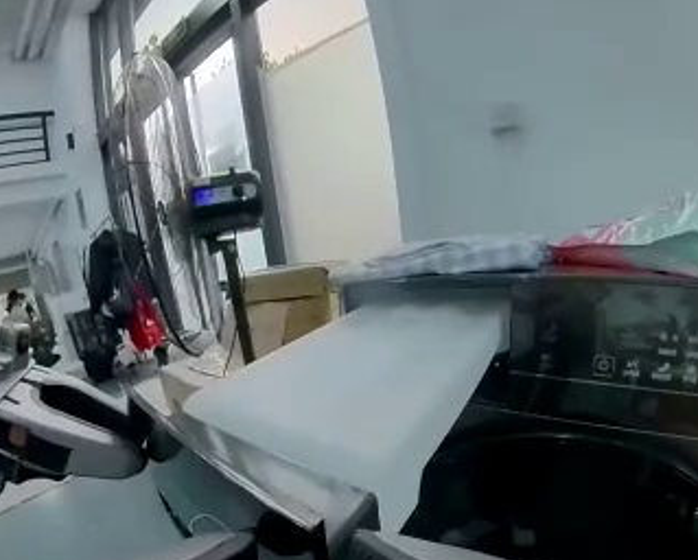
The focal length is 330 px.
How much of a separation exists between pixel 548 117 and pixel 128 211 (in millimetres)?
3570

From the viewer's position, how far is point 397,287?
15.83 inches

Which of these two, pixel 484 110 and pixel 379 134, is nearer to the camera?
pixel 484 110

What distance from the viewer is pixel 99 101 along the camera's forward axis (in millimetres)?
3218

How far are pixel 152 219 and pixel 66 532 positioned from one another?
2694 mm

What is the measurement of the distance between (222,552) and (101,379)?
3.712 m

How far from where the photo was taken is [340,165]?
1731 millimetres

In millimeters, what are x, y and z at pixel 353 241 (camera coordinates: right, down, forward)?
(23, -199, 1763)

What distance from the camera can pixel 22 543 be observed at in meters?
0.692

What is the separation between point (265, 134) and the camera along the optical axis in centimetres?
197.2

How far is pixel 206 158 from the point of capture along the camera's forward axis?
2311mm

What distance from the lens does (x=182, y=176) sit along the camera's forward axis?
249.0 centimetres

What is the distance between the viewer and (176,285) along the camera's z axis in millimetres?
2808

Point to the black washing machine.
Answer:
(659, 480)

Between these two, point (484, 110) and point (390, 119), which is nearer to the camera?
point (484, 110)

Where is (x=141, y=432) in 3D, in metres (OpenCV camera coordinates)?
(-0.143, 0.098, 0.183)

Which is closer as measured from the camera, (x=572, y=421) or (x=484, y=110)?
(x=572, y=421)

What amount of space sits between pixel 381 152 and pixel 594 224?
0.981 meters
